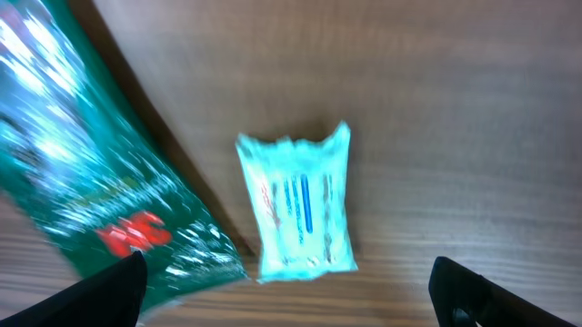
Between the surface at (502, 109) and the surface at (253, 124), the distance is 0.183 m.
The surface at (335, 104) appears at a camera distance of 0.211 m.
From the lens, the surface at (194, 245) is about 0.238 m away.
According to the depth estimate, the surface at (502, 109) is 0.215 m from the camera.
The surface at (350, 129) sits 0.217 m from the camera.
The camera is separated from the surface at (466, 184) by 0.237 m.
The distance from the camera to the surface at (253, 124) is 0.215 m.
